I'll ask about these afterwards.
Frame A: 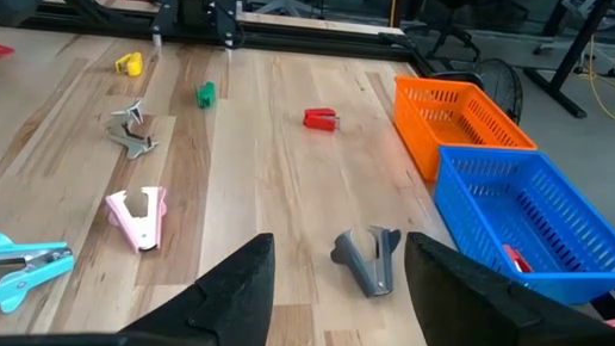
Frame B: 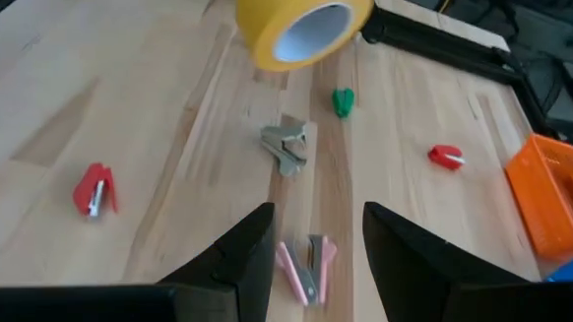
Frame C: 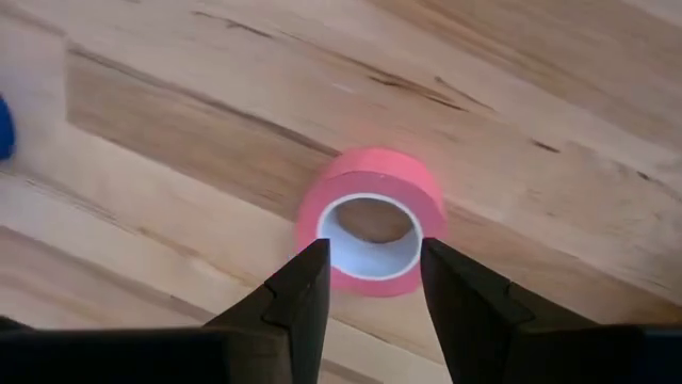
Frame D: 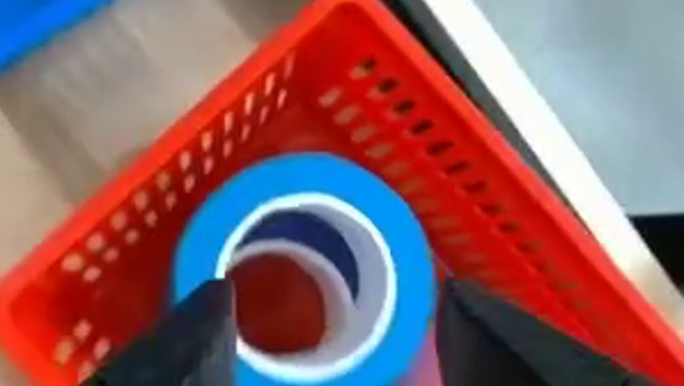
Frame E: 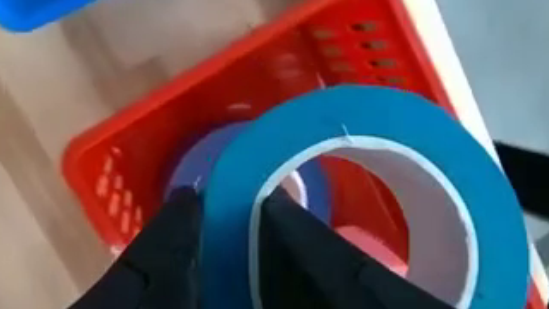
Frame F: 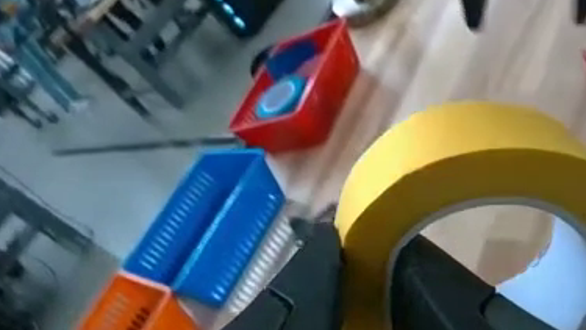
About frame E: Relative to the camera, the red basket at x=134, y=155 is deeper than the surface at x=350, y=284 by 133 mm.
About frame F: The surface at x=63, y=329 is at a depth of 2588 mm.
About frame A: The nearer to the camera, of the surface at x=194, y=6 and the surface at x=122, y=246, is the surface at x=122, y=246.
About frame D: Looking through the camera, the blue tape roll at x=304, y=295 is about 204 mm away.
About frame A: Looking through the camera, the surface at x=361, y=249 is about 328 mm away.
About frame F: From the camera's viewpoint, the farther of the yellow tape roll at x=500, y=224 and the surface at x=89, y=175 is the surface at x=89, y=175.
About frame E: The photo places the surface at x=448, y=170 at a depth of 107 mm.
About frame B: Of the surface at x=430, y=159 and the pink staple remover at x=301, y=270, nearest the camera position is the pink staple remover at x=301, y=270.
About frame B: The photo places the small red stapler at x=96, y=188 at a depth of 255 mm.
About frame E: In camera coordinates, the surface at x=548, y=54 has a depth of 1235 mm.
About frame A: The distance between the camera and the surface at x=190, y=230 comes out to 319 mm.
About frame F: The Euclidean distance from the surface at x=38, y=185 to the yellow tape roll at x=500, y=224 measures 4711 mm.
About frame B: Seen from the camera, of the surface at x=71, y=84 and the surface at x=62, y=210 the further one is the surface at x=71, y=84.
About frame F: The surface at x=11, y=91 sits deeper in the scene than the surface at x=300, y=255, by 4078 mm.
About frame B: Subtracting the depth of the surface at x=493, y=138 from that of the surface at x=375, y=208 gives -361 mm.
